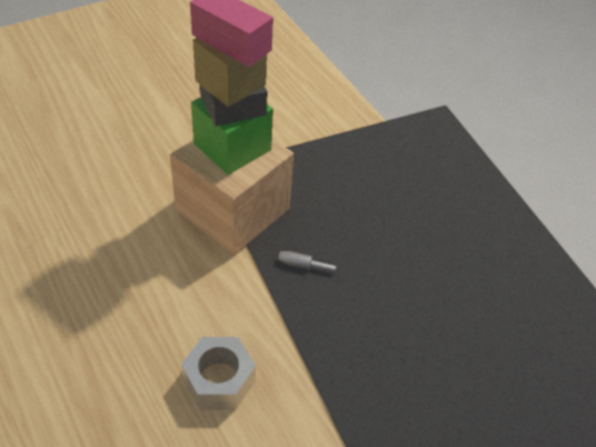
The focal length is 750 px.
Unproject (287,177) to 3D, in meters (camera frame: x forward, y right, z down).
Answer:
(0.520, -0.007, -0.032)

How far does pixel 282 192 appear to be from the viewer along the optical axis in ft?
1.732

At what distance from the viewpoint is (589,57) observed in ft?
7.231

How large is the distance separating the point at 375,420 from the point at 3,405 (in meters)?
0.221

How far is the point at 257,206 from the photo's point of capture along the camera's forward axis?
0.508 meters

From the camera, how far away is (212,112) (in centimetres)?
45.9

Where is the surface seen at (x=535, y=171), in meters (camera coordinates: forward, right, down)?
(1.882, 0.601, -0.131)

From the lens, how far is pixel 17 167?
0.567 meters

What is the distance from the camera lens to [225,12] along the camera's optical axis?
41.7cm

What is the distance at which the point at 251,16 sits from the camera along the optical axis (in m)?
0.416

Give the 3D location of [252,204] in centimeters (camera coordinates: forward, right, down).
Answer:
(50.1, -3.0, -1.3)

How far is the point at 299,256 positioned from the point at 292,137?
131 mm

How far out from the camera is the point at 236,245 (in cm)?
51.6

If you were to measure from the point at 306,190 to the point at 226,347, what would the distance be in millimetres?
157

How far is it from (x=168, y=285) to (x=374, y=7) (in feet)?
6.432

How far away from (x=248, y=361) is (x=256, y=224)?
0.111 meters

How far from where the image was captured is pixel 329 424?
0.448 metres

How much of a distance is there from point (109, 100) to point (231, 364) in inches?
10.66
